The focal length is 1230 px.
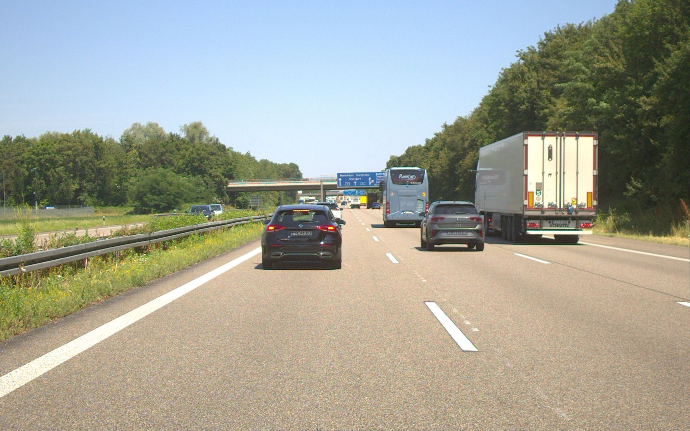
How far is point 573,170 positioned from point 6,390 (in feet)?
111

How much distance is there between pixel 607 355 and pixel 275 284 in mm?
11329

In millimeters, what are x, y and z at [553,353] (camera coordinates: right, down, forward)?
(2170, 1459, 12656)

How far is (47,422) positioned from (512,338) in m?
6.69

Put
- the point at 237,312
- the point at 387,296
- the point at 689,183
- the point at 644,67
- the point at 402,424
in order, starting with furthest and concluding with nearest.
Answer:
the point at 644,67 > the point at 689,183 > the point at 387,296 > the point at 237,312 > the point at 402,424

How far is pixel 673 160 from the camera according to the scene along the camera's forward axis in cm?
6657

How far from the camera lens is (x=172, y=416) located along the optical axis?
8877 millimetres

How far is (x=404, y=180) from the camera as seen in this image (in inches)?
2793

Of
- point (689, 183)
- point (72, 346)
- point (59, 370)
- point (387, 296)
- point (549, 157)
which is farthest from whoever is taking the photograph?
point (689, 183)

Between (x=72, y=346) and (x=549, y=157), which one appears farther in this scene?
(x=549, y=157)

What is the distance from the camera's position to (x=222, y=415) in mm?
8935

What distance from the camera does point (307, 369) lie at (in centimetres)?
1131

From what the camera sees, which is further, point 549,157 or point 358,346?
point 549,157

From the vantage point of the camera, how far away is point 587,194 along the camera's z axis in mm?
42150

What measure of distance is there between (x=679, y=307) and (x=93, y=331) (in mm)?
8582

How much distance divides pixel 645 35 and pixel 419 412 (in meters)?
63.4

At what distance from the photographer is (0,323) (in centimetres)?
1340

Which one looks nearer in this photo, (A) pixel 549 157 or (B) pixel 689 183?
(A) pixel 549 157

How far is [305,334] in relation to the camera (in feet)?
47.1

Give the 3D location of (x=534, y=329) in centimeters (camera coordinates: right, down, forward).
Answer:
(235, 144, 1510)

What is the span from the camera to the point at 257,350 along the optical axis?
12711 millimetres

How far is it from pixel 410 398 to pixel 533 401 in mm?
961

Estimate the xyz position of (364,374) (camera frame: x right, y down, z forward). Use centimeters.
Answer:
(20, 146, 1111)
